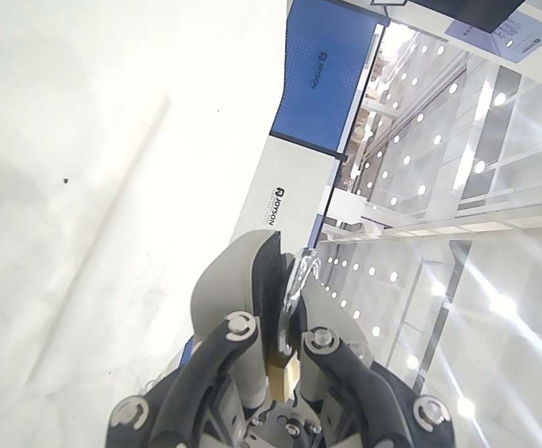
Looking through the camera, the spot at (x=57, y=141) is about 0.13 metres away.
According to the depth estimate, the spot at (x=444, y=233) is 6.64 metres from the camera.
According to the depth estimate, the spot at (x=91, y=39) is 0.13 metres from the camera.
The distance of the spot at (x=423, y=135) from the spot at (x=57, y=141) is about 8.67 metres.
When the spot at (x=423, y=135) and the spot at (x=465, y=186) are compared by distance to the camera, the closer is the spot at (x=465, y=186).
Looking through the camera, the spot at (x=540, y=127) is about 4.99 metres away.
